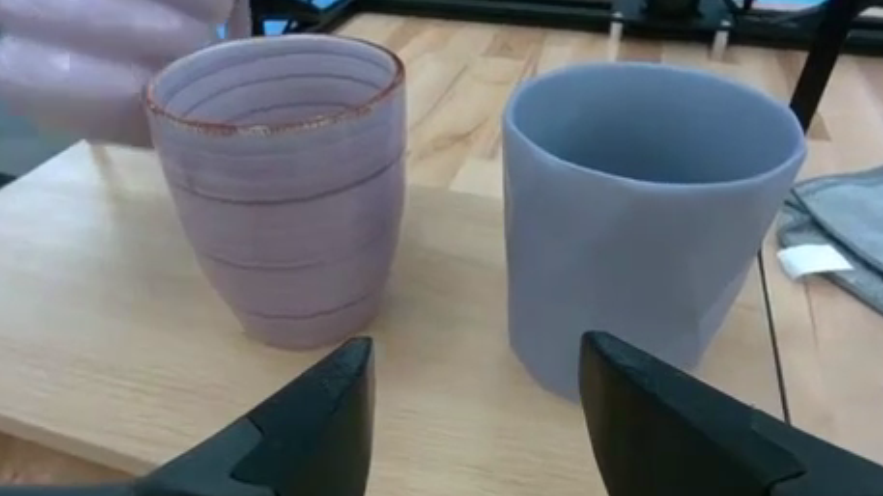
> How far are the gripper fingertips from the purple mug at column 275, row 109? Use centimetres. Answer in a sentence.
The gap between the jaw tips and the purple mug at column 275, row 109 is about 17.3 cm.
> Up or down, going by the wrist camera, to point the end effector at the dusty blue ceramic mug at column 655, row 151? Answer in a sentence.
For the jaws to point directly at the dusty blue ceramic mug at column 655, row 151, the camera frame direction is up.
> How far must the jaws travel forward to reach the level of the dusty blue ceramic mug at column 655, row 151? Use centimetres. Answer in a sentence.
The axial distance from the jaws to the dusty blue ceramic mug at column 655, row 151 is 13.7 cm.
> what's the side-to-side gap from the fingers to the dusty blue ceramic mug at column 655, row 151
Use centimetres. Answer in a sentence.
The sideways correction needed to align the end effector with the dusty blue ceramic mug at column 655, row 151 is 7.9 cm to the right.
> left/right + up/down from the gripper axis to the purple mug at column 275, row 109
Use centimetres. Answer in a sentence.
To line the gripper up with the purple mug at column 275, row 109 in its own frame, it should move 6.7 cm to the left and 2.4 cm up.
